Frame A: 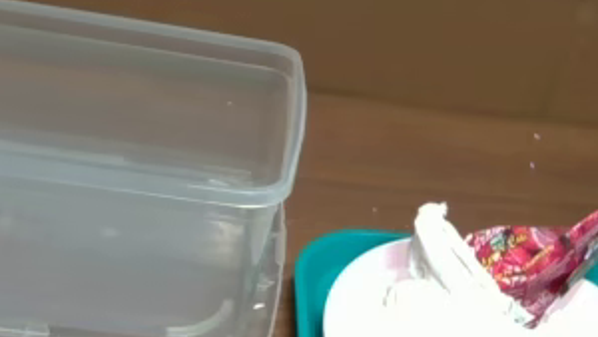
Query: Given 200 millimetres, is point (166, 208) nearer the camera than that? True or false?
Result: false
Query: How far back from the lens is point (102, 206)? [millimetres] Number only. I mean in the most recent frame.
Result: 263
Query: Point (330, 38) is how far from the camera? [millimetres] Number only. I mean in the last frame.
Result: 597
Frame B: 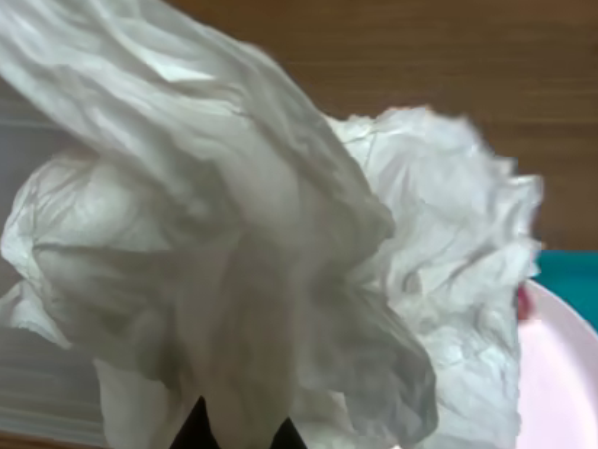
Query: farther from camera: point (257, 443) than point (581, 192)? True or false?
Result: false
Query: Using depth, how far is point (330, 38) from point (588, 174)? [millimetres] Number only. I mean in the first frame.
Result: 260
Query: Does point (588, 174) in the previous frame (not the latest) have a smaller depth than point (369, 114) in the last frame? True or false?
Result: false
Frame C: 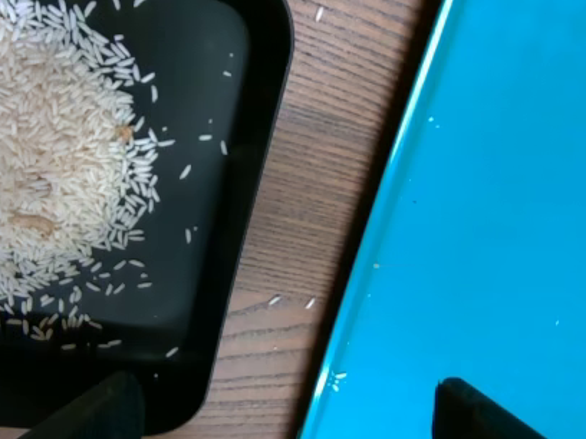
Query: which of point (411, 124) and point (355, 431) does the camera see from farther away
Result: point (355, 431)
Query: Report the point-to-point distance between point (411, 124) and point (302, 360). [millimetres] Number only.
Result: 132
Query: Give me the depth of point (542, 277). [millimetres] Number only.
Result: 252
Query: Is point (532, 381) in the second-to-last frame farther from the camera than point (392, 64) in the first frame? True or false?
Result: false
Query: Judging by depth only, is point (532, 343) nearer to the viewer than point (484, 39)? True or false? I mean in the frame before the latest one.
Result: true
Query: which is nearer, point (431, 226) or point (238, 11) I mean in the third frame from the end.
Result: point (431, 226)
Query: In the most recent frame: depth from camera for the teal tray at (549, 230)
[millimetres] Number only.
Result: 243
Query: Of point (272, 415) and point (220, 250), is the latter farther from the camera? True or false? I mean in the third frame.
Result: false
